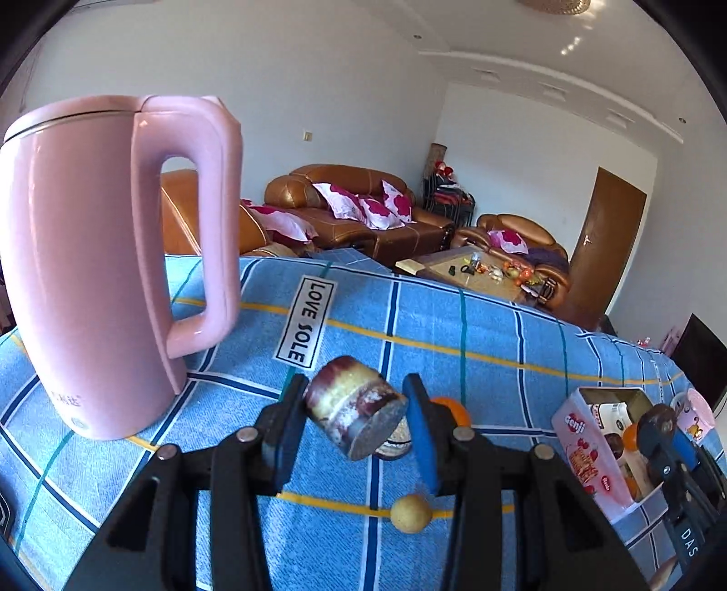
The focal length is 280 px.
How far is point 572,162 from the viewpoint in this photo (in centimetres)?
262.5

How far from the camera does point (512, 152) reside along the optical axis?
3.131 m

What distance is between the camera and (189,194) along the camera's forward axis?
783 mm

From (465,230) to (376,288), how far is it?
3.287m

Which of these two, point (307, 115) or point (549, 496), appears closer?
point (549, 496)

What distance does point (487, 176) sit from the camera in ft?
11.429

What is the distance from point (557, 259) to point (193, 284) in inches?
145.03

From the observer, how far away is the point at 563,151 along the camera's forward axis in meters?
2.653

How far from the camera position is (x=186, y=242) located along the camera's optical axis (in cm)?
73.5

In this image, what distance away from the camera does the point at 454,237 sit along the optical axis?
315.4 cm

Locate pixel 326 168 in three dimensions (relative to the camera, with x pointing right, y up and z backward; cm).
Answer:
(-26.3, 131.4, -232.1)

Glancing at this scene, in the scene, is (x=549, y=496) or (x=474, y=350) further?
(x=474, y=350)

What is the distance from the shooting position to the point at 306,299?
0.866ft

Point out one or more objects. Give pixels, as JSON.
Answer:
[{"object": "tall pink kettle", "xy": [105, 268]}]

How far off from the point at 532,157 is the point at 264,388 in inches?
175.70

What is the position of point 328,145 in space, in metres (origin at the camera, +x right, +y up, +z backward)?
(-0.266, 1.652, -2.416)

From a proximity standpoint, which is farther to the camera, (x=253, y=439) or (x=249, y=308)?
(x=249, y=308)

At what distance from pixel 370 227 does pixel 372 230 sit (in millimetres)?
88
